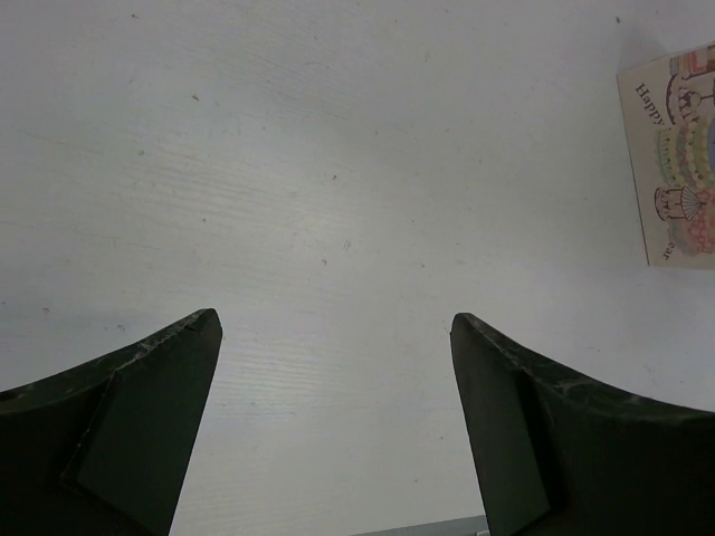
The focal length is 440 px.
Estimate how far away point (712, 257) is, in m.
0.425
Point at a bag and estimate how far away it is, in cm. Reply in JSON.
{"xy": [675, 168], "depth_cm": 42.1}
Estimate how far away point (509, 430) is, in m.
0.095
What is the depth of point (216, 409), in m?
0.259
